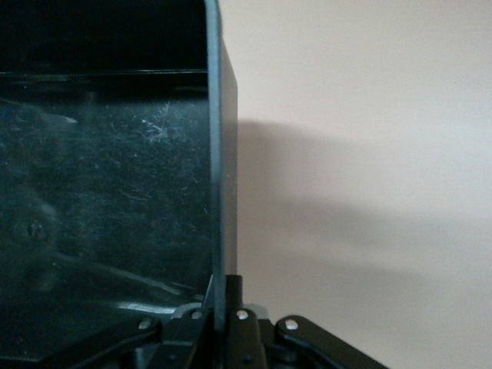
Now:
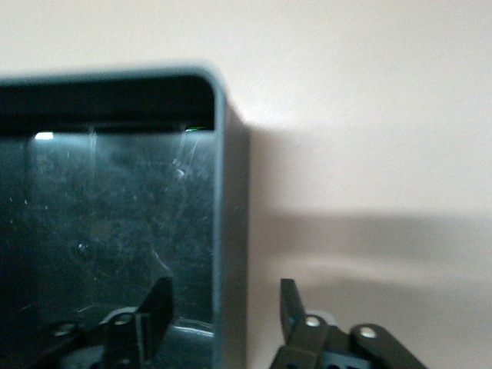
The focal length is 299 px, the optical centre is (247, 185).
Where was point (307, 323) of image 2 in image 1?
on the gripper
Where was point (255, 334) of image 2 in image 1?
out of view
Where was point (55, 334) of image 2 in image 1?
on the gripper
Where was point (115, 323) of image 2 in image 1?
on the gripper
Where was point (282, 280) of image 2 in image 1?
on the gripper
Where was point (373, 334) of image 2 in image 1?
on the gripper
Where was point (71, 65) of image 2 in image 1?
out of view
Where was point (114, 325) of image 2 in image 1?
on the gripper
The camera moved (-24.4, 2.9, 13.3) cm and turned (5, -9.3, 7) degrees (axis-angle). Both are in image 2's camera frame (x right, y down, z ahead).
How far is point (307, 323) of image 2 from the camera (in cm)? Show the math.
Same point in image 1: it moves with the camera, so can't triangulate
Estimated depth ≈ 11.2 cm
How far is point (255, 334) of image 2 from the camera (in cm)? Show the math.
Same point in image 1: out of view, so can't triangulate
Estimated depth ≈ 23.6 cm
